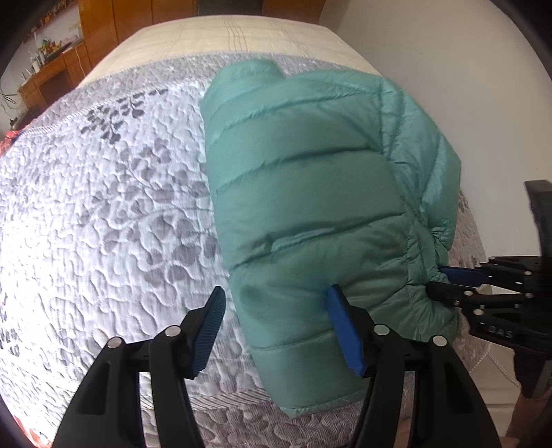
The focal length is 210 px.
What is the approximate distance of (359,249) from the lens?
113mm

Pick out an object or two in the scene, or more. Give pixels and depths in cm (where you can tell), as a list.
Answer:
- bed (104, 224): 19.2 cm
- folded teal puffer jacket (304, 179)
- plain cream cover (224, 41)

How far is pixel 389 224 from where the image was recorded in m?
0.119

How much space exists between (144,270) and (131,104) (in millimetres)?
313

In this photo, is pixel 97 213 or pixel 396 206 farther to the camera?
pixel 97 213

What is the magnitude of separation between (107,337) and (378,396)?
0.795 feet

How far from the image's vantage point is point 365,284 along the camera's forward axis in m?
0.114

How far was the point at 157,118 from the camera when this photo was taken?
0.851ft

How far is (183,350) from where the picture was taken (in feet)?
0.211

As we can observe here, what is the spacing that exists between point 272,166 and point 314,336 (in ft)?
0.322

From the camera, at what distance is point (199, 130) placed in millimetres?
263

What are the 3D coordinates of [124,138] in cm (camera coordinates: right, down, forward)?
(-23.0, -14.7, 23.8)

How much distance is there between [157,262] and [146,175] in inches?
4.52

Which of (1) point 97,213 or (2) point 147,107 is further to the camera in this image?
(2) point 147,107

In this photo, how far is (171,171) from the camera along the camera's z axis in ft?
0.759

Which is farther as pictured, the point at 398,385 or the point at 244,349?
the point at 244,349

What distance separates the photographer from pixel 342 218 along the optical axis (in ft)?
0.368

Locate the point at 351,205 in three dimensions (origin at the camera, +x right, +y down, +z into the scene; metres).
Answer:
(0.044, -0.016, 0.114)
